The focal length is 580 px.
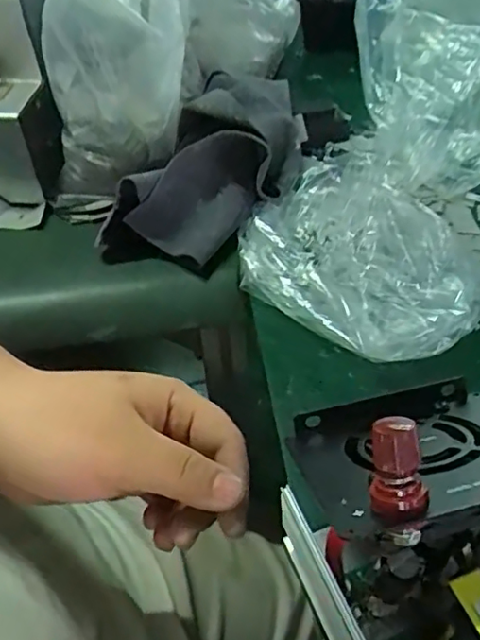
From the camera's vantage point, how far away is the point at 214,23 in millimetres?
590

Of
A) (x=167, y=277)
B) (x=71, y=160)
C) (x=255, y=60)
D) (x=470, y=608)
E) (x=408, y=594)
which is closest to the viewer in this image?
(x=470, y=608)

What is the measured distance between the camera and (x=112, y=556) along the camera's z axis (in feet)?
1.381

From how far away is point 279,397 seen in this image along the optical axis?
0.358 meters

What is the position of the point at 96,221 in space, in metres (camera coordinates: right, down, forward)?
(-0.112, -0.077, 0.465)

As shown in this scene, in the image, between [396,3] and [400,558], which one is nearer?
[400,558]

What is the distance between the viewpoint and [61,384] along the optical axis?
26.5cm

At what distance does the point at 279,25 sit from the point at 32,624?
23.87 inches

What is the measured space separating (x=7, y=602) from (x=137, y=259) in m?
0.233

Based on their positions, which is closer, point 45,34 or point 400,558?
point 400,558

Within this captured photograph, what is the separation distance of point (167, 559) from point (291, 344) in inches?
7.68

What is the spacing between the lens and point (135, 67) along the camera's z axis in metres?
0.445

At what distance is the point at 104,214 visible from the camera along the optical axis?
0.461 metres

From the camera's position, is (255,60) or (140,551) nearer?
(140,551)

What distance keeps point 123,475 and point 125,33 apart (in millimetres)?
325

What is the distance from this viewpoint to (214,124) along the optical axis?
0.458m

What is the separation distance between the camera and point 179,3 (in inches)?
18.19

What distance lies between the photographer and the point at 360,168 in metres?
0.417

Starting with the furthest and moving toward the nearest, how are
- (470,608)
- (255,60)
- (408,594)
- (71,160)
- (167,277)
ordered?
(255,60) > (71,160) > (167,277) > (408,594) > (470,608)

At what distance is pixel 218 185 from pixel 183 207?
31 mm

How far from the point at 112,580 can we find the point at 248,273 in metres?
0.232

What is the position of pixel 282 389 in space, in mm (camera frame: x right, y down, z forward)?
(27, 43, 362)

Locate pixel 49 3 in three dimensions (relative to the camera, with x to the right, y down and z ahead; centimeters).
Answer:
(-13.1, -21.9, 41.4)
